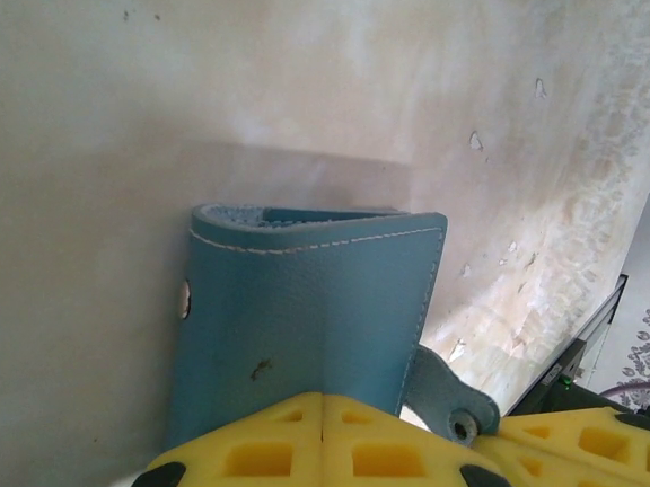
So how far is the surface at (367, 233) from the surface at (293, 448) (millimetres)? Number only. 43
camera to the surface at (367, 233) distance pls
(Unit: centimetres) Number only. 9.0
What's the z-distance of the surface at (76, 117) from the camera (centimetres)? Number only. 6.1
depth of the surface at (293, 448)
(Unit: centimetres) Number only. 6.8
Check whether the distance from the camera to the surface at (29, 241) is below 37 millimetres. no
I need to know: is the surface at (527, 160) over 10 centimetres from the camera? yes
